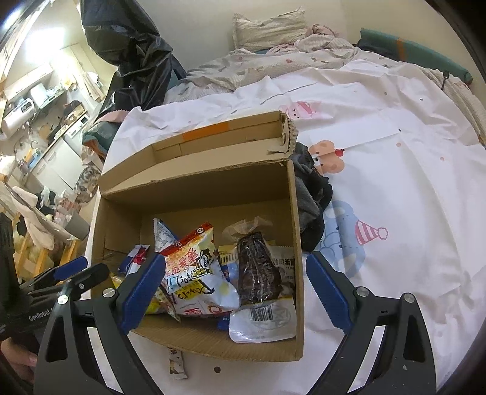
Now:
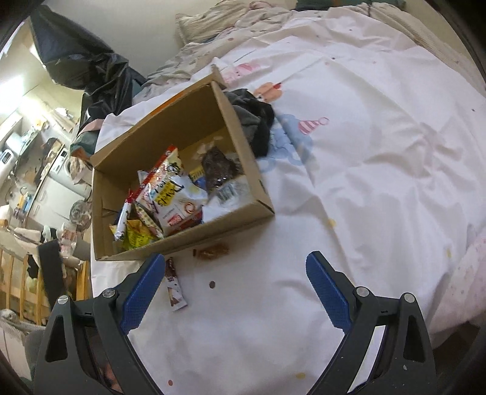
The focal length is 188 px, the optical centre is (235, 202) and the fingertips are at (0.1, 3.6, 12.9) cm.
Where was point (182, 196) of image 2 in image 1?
[210, 299]
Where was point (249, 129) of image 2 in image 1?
[303, 216]
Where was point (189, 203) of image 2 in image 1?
[215, 306]
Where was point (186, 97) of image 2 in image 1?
[250, 166]
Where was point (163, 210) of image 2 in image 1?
[182, 302]
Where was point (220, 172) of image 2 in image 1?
[260, 280]
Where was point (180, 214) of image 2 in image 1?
[202, 310]
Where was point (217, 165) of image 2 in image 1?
[259, 268]
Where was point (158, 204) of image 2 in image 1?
[178, 297]
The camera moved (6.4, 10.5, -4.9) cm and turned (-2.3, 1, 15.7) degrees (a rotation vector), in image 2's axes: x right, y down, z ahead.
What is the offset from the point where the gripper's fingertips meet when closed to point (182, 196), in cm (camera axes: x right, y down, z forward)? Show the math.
In image 1: (210, 299)
Lens distortion: too large to triangulate
Estimated depth ~ 22.8 cm
Right of the camera ~ -6.6 cm
Down from the camera ~ -0.7 cm
Offset = (right, down, depth) - fingertips = (-6.6, -0.7, 22.8) - (0.1, 3.6, 12.9) = (-6.7, -4.3, 9.9) cm
Between the fingers? no
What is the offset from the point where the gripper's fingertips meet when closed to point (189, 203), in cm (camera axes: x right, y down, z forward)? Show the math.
In image 1: (215, 306)
Lens distortion: too large to triangulate
Estimated depth ~ 23.2 cm
Right of the camera = (x - centre x) * depth / focal length = (189 - 235) * 23.2 / 188 = -5.7 cm
Down from the camera = (y - centre y) * depth / focal length = (203 - 202) * 23.2 / 188 = 0.1 cm
Offset = (right, down, depth) - fingertips = (-5.7, 0.1, 23.2) - (0.1, 3.6, 12.9) = (-5.8, -3.5, 10.3) cm
Between the fingers? no
